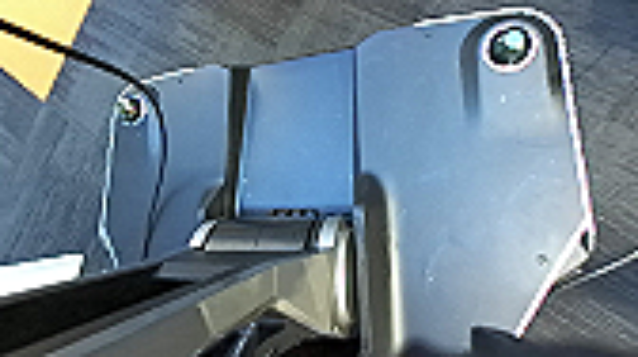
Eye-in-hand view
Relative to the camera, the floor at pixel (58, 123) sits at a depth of 102.6 centimetres.
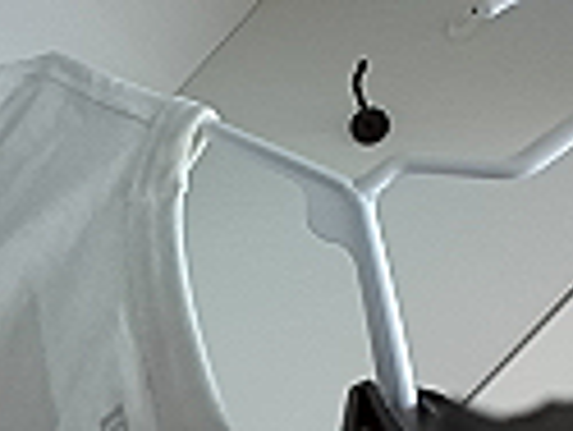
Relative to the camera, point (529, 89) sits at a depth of 34.6 centimetres.
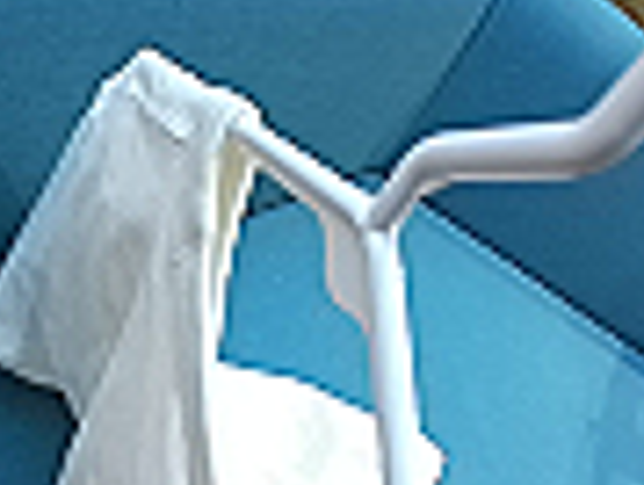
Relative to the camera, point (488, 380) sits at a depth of 80.0 centimetres.
